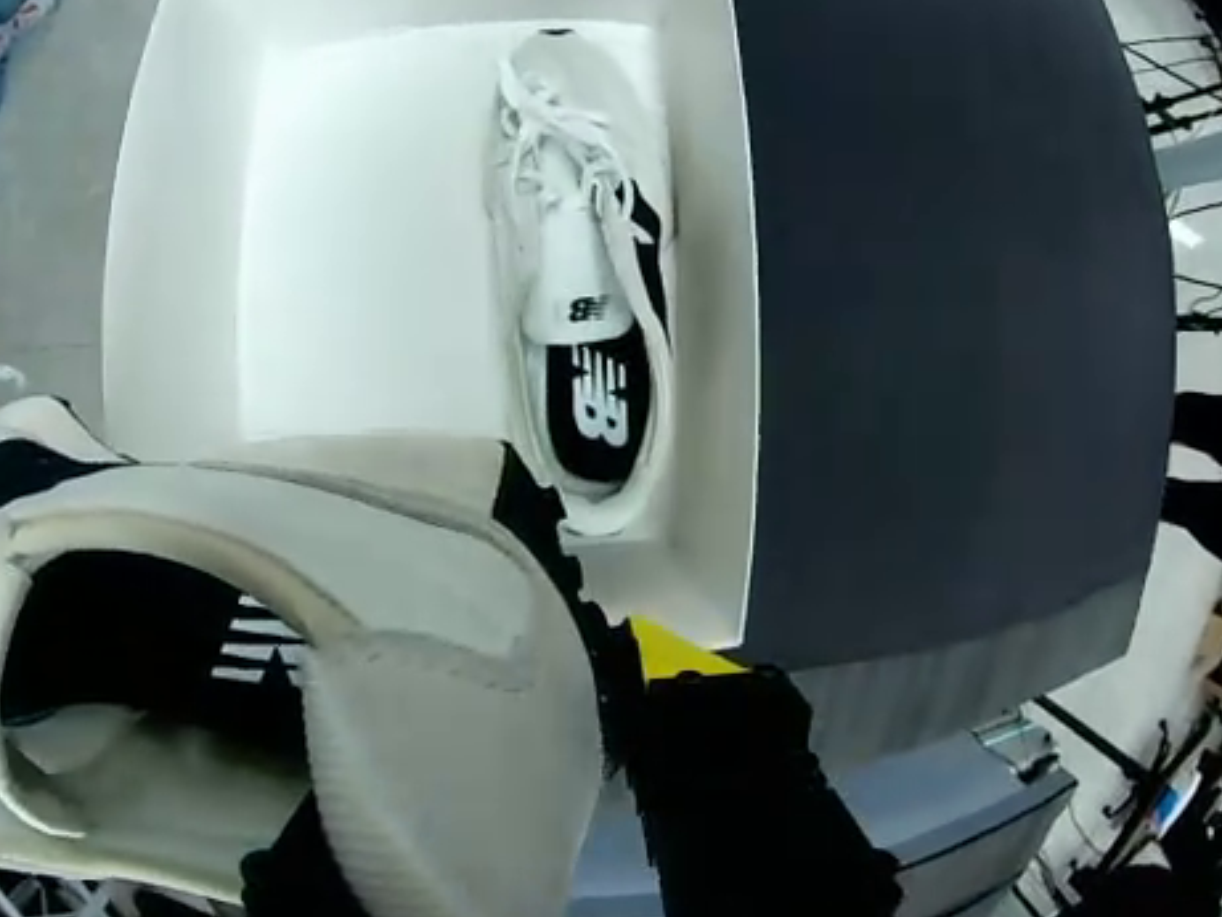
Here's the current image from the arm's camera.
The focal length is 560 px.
What is the true 3D distance from the white shoebox located at <298, 245> to the shoe located at <581, 234>?
(A) 16.9 inches
(B) 7.9 inches
(C) 36.3 inches
(D) 3.7 inches
Answer: B
how far away is the white shoebox from the camera in this shot
(A) 13.2 inches
(B) 3.5 inches
(C) 6.8 inches
Answer: A
How much jaw opening does the shoe located at <581, 234> require?
(A) 2.4 inches
(B) 3.3 inches
Answer: B
